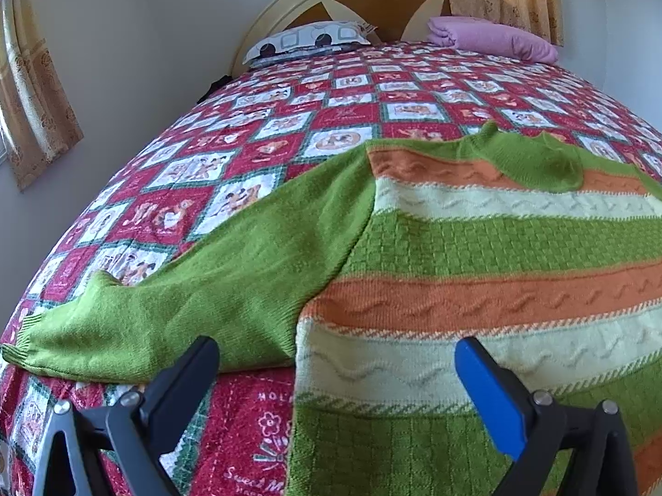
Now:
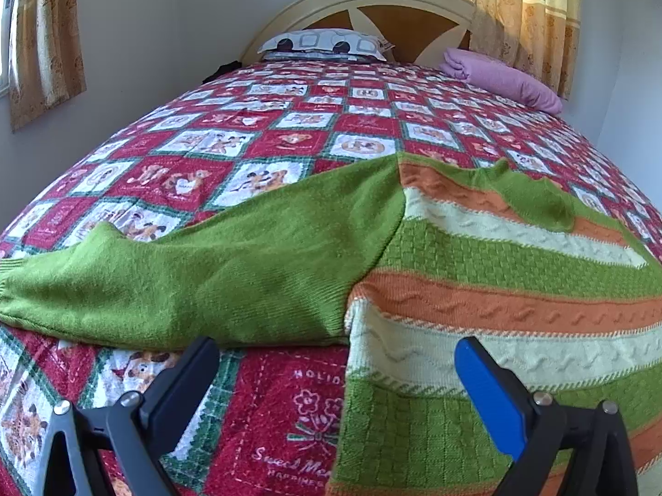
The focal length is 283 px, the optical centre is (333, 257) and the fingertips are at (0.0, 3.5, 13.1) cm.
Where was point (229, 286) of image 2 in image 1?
[192, 319]
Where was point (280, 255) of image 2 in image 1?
[240, 280]
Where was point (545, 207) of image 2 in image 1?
[544, 166]
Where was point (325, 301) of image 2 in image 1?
[277, 323]
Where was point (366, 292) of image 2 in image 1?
[319, 309]
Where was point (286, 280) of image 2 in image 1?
[242, 306]
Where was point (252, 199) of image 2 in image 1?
[224, 222]
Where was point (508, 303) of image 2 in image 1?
[501, 292]
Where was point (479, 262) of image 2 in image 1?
[464, 248]
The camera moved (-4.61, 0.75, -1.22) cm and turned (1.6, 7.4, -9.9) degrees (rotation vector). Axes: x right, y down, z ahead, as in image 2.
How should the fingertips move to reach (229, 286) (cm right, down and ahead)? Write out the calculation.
In image 1: (192, 319)
Lens distortion: too large to triangulate
Depth by eye: about 14.1 cm
Right of the camera: about -5.5 cm
Down from the camera: about 1.5 cm
From the fingertips = (right, down, depth) - fingertips = (-5.5, 1.5, 14.1) - (0.0, 3.5, 13.1) = (-5.5, -2.0, 1.0) cm
Between the fingers? no
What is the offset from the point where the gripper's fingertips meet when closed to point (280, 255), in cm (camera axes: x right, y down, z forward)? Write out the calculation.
In image 1: (240, 280)
Lens distortion: small
Without the rotation = (240, 280) rotated by (-1.6, -7.4, 9.9) degrees = (194, 269)
Shift in x = 194 - 280 = -86 px
Pixels from centre = 194 - 333 = -139 px
Depth = (focal length * move right - pixels from centre * move ahead) / shift = (283 * (-4.61) - (-139) * (-1.22)) / (-86) = (-1304.63 - 169.58) / (-86) = -1474.21 / (-86) = 17.1 cm
Right of the camera = (x - centre x) * depth / focal length = (280 - 333) * 17.1 / 283 = -3.2 cm
Down from the camera = (y - centre y) * depth / focal length = (255 - 257) * 17.1 / 283 = -0.1 cm
From the fingertips = (right, down, depth) - fingertips = (-3.2, -0.1, 17.1) - (0.0, 3.5, 13.1) = (-3.2, -3.6, 4.0) cm
Between the fingers? no
